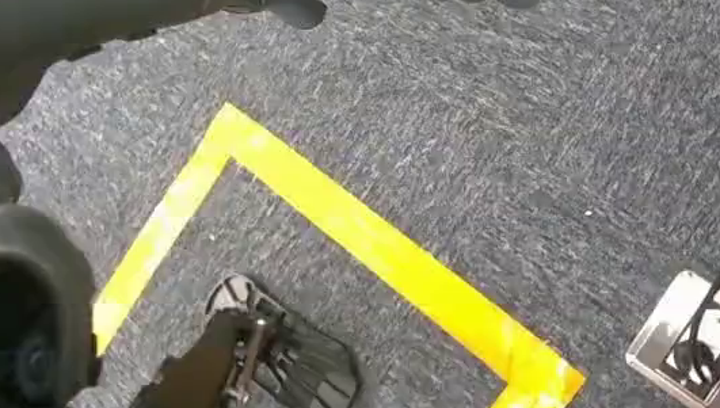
Question: Which is more close to camera, point (265,288) or point (492,243)?
Answer: point (492,243)

Question: I'm wondering how far point (636,187) is from point (275,189).
Answer: about 0.474m

Question: what depth is point (625,266) at
Answer: about 0.648m

Question: Which has the larger depth value, point (322,201) or point (636,187)?
Answer: point (322,201)

